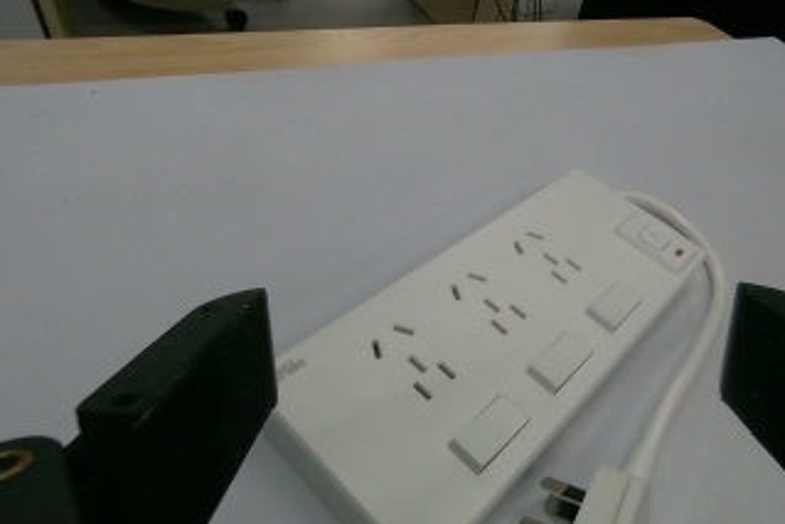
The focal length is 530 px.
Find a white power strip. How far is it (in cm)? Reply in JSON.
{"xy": [434, 387], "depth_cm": 18.8}
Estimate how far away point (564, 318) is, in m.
0.222
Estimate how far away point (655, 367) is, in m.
0.244
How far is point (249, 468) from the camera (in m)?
0.181
